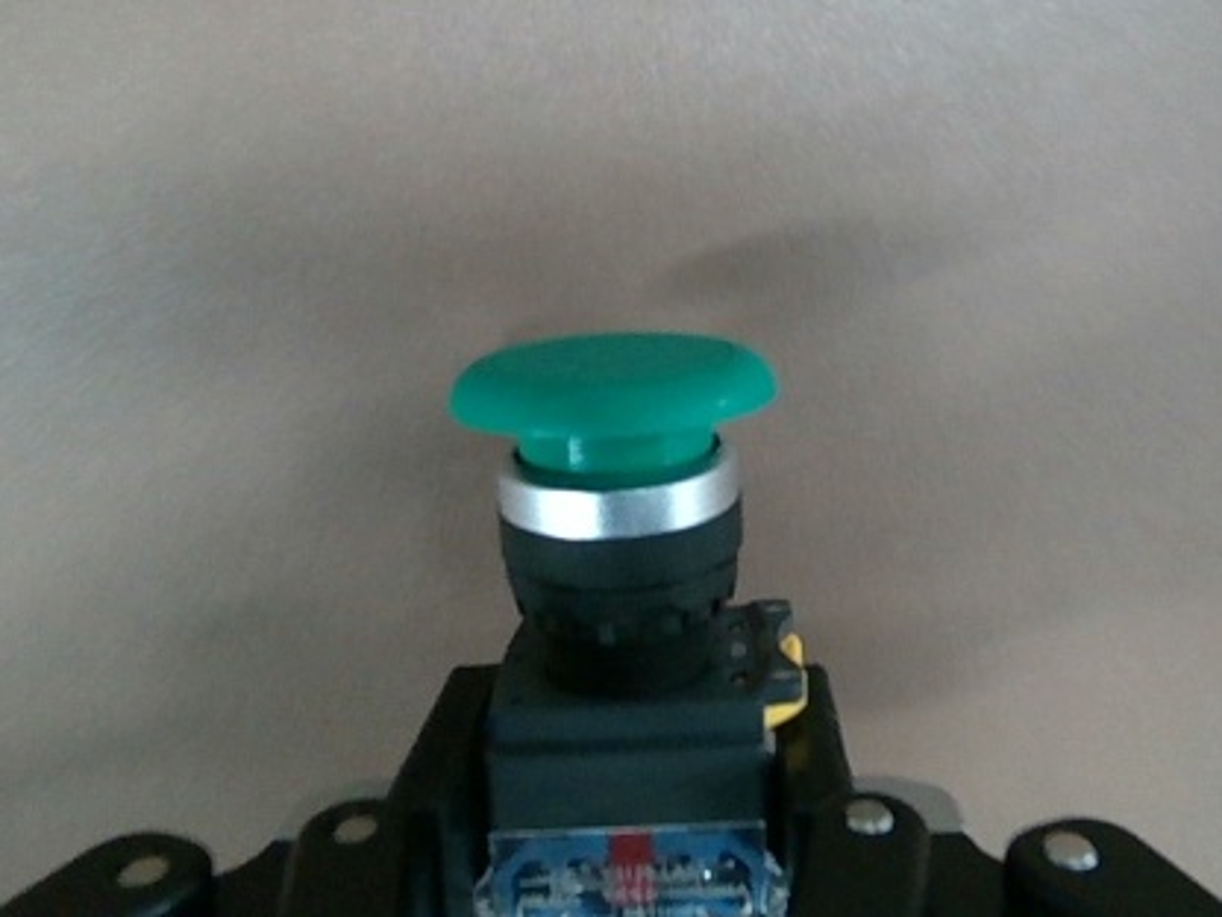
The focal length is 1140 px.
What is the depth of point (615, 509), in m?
0.133
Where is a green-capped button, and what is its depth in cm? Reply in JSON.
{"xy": [618, 410], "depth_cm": 13.3}
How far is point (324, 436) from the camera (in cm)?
18.1
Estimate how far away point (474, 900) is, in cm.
13.7
